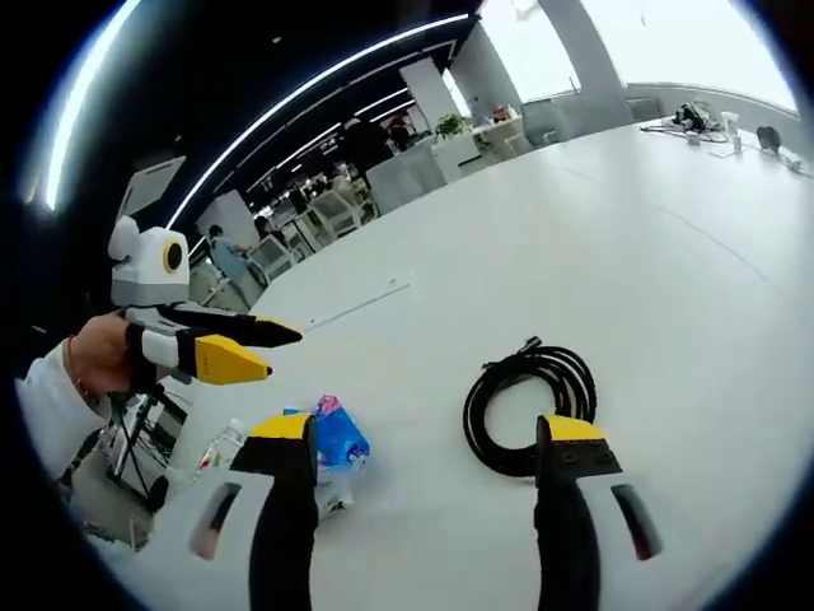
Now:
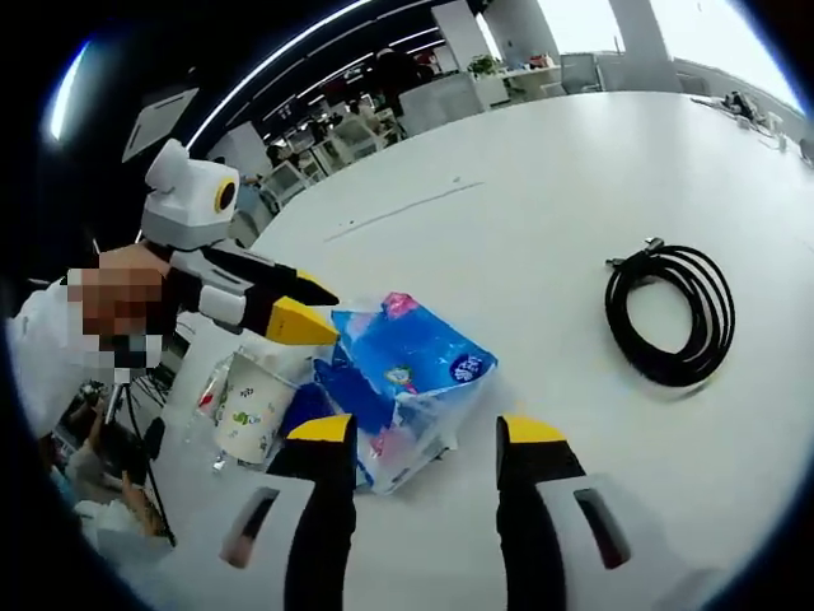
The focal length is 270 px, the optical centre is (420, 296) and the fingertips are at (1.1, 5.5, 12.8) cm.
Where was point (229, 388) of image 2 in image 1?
[221, 455]
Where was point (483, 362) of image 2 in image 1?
[364, 451]
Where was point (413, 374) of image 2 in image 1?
[328, 456]
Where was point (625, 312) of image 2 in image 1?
[482, 415]
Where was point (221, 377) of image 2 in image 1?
[216, 447]
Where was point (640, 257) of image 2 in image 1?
[513, 359]
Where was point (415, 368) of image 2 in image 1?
[329, 451]
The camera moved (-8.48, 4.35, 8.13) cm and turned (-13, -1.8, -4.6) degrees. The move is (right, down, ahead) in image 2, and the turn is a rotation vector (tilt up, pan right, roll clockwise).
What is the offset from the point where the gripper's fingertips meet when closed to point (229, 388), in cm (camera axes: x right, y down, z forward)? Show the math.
Match in image 1: (221, 455)
Lens distortion: too large to triangulate
Depth ≈ 16.5 cm
Right of the camera ≈ -15.2 cm
Down from the camera ≈ 7.4 cm
Offset = (right, down, depth) - fingertips = (-15.2, 7.4, 16.5) - (1.1, 5.5, 12.8) = (-16.3, 1.9, 3.7) cm
Between the fingers? no
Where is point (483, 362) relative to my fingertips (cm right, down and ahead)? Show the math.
Match in image 1: (364, 451)
Lens distortion: too large to triangulate
Depth ≈ 14.5 cm
Right of the camera ≈ 3.6 cm
Down from the camera ≈ 3.7 cm
Offset = (right, down, depth) - fingertips = (3.6, 3.7, 14.5) - (1.1, 5.5, 12.8) = (2.5, -1.8, 1.7) cm
Between the fingers? no
